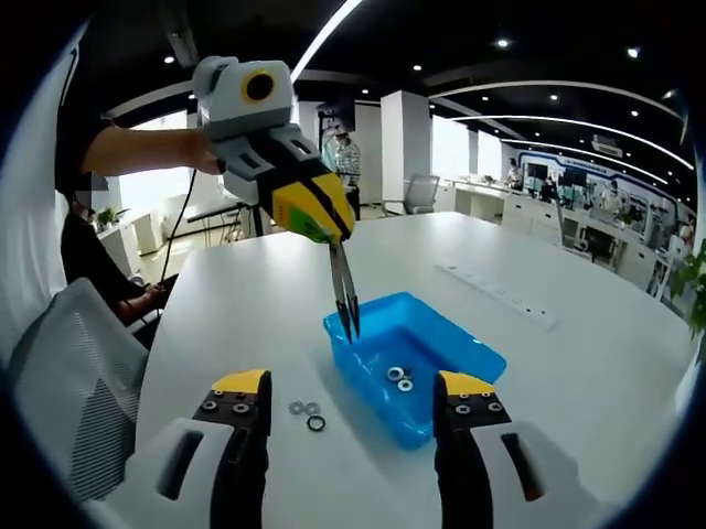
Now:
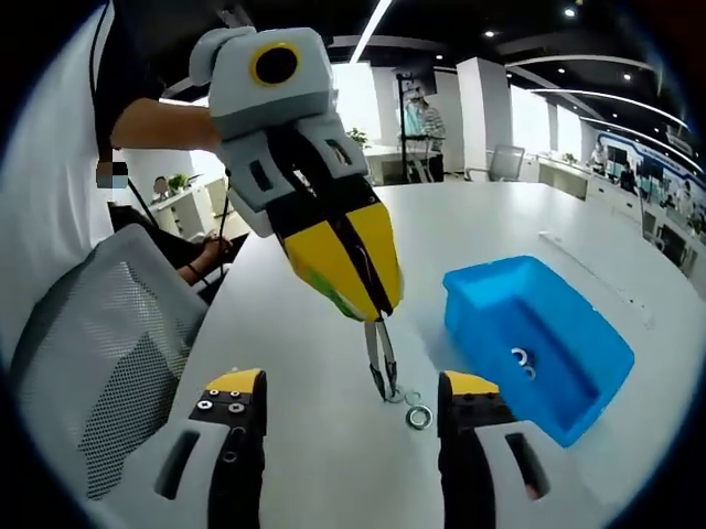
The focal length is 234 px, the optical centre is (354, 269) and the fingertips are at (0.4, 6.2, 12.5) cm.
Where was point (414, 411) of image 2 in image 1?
[312, 418]
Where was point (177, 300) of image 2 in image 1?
[122, 346]
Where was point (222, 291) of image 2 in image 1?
[159, 332]
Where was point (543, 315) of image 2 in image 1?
[422, 338]
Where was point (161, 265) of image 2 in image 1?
[105, 314]
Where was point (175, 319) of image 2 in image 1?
[119, 362]
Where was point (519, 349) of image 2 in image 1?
[396, 368]
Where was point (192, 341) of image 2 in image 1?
[140, 382]
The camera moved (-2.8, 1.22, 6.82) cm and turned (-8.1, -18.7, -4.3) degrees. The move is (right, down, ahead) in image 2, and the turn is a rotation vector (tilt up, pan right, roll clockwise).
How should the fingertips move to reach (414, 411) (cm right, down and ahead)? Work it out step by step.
Same point in image 1: (312, 418)
Lens distortion: too large to triangulate
Depth ≈ 14.0 cm
Right of the camera ≈ 4.3 cm
Down from the camera ≈ 10.1 cm
From the fingertips = (right, down, depth) − fingertips = (4.3, 10.1, 14.0) − (0.4, 6.2, 12.5) = (3.9, 3.9, 1.5) cm
If I closed now, would that point be between the fingertips? no
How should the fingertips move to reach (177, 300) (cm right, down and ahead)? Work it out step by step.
Same point in image 1: (122, 346)
Lens distortion: too large to triangulate
Depth ≈ 22.7 cm
Right of the camera ≈ -22.0 cm
Down from the camera ≈ 3.8 cm
From the fingertips = (right, down, depth) − fingertips = (-22.0, 3.8, 22.7) − (0.4, 6.2, 12.5) = (-22.4, -2.4, 10.2) cm
If I closed now, would that point be between the fingertips? no
